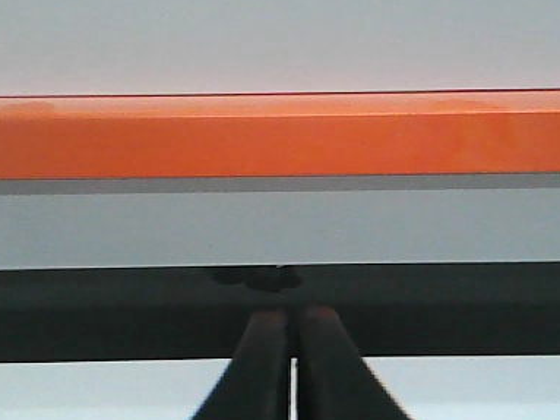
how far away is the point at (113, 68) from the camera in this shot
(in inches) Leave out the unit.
9.4
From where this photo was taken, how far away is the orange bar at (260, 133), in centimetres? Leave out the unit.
22.5
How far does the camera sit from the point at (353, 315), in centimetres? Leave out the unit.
34.7
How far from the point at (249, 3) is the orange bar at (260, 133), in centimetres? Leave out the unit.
4.3
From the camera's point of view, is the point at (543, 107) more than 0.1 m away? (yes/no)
Yes
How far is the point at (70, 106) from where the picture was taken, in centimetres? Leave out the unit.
23.2
